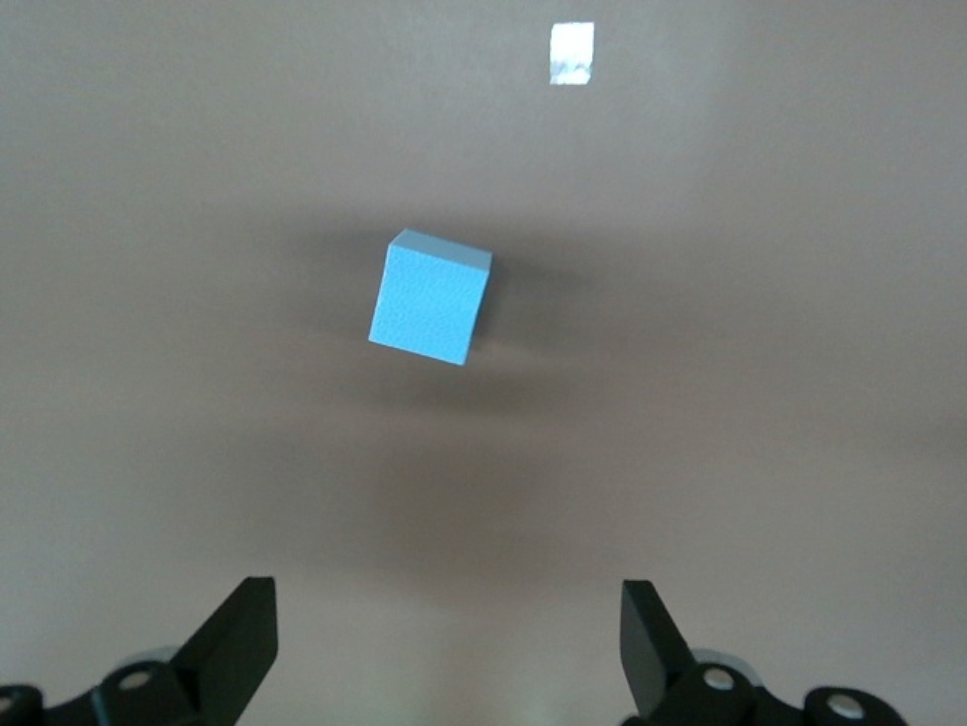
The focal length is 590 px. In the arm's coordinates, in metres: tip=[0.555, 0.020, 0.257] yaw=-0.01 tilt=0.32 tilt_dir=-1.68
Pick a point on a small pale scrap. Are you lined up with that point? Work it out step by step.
Small pale scrap: at (571, 38)
Spot straight below the gripper: (483, 309)
Gap right in the picture ≈ 0.056 m
Gap up in the picture ≈ 0.166 m
Picture right, in the arm's axes = (cos(yaw), sin(yaw)) = (cos(-0.01), sin(-0.01)) = (1.000, -0.010)
Picture up, in the arm's axes = (-sin(yaw), cos(yaw)) = (0.010, 1.000)
Move = gap right × picture right + gap up × picture up = 0.056 × (1.000, -0.010) + 0.166 × (0.010, 1.000) = (0.058, 0.165) m
Target = tip + move = (0.555, 0.020) + (0.058, 0.165) = (0.613, 0.185) m
Length of the move = √(0.058² + 0.165²) = 0.175 m
Lined up (within 0.02 m)? 0.175 ≥ 0.02, so no
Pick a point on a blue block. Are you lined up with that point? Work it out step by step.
Blue block: at (434, 279)
Spot straight below the gripper: (483, 309)
Gap right in the picture ≈ -0.025 m
Gap up in the picture ≈ 0.037 m
Picture right, in the arm's axes = (cos(yaw), sin(yaw)) = (cos(-0.01), sin(-0.01)) = (1.000, -0.010)
Picture up, in the arm's axes = (-sin(yaw), cos(yaw)) = (0.010, 1.000)
Move = gap right × picture right + gap up × picture up = -0.025 × (1.000, -0.010) + 0.037 × (0.010, 1.000) = (-0.025, 0.037) m
Target = tip + move = (0.555, 0.020) + (-0.025, 0.037) = (0.530, 0.057) m
Length of the move = √((-0.025)² + 0.037²) = 0.045 m
Lined up (within 0.02 m)? 0.045 ≥ 0.02, so no
